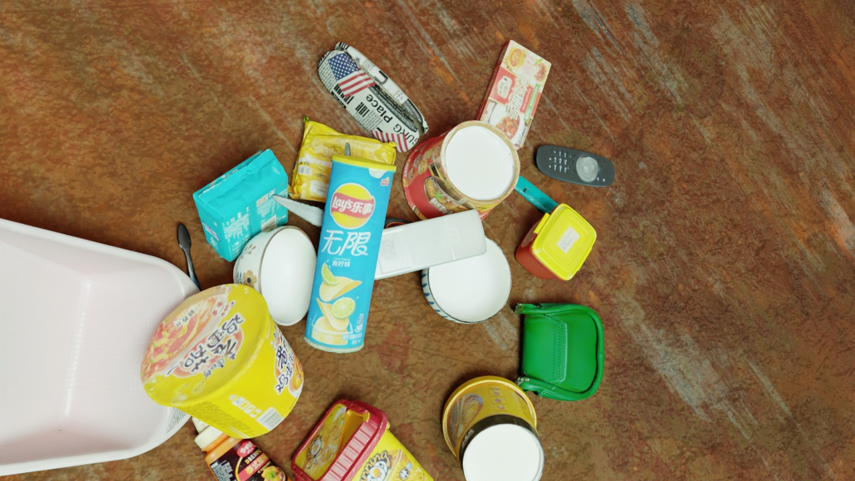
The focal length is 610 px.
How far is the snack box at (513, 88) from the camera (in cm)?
89.9
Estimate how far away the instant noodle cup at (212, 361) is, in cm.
63.0
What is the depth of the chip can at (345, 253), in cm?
68.1
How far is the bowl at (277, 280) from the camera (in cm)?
70.6
